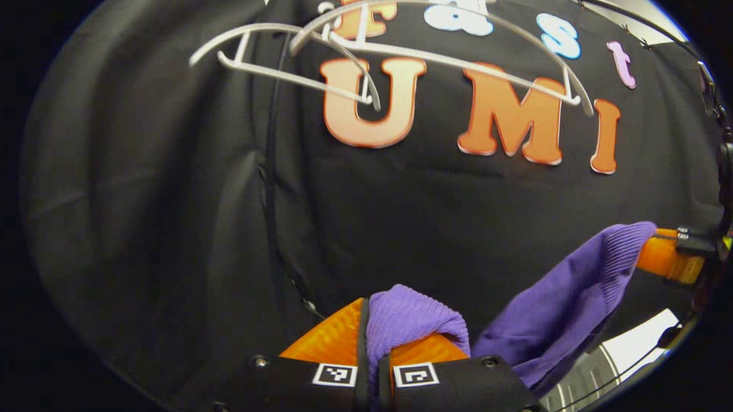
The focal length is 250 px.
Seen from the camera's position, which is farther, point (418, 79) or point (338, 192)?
point (338, 192)

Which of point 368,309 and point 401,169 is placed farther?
point 401,169

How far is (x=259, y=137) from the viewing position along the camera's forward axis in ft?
2.36

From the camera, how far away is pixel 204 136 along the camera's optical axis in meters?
0.52

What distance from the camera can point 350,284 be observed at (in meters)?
0.88

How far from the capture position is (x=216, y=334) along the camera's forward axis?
52.3 cm

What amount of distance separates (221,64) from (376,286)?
1010 mm

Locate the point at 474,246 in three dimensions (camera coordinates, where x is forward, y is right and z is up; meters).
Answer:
(0.722, 0.351, -0.157)

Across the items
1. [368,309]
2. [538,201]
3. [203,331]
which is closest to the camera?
[368,309]

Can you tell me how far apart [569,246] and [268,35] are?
139.3 cm

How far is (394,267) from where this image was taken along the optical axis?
80.6cm

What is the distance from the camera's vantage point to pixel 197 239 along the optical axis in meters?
0.52

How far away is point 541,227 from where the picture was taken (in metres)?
0.65

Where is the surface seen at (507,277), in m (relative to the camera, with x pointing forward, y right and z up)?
(0.729, 0.504, -0.305)

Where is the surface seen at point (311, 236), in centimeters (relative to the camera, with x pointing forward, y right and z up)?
(83.2, -19.6, -12.6)

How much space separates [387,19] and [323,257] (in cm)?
96.5

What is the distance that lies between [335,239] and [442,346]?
759 mm

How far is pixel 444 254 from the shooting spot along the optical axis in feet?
2.47

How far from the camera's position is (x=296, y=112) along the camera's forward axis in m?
0.69

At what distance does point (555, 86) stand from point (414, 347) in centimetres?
88.4

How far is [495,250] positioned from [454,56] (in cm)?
71.2

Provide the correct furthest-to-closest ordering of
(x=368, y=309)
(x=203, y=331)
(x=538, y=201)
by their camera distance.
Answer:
1. (x=538, y=201)
2. (x=203, y=331)
3. (x=368, y=309)
